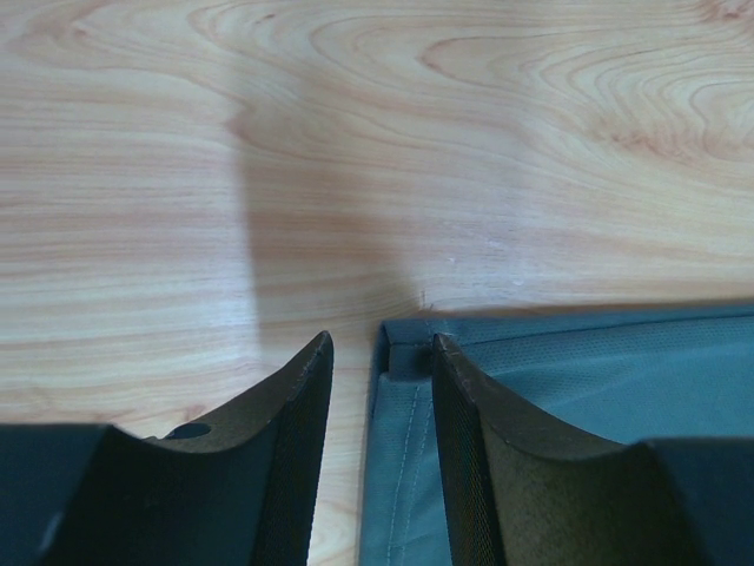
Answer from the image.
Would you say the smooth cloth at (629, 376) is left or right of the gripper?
Right
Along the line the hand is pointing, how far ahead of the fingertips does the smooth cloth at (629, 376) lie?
8 mm
